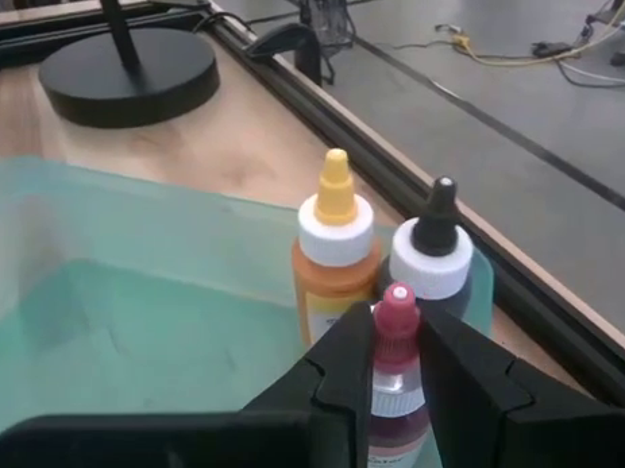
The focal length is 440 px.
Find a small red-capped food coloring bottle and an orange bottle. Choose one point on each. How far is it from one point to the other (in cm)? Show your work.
Small red-capped food coloring bottle: pixel (400, 417), depth ≈ 11.9 cm
Orange bottle: pixel (338, 248), depth ≈ 15.1 cm
Difference in the image plane ≈ 4.9 cm
Depth difference = 15.1 − 11.9 = 3.2 cm
Total distance = √(difference in the image plane² + depth difference²) = √(4.9² + 3.2²) = 5.9 cm
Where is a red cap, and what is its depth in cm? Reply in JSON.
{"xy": [397, 314], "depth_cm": 10.1}
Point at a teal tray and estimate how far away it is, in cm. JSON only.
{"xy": [105, 287], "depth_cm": 25.0}
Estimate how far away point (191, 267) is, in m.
0.25
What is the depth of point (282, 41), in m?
0.43
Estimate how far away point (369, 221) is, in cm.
15.3
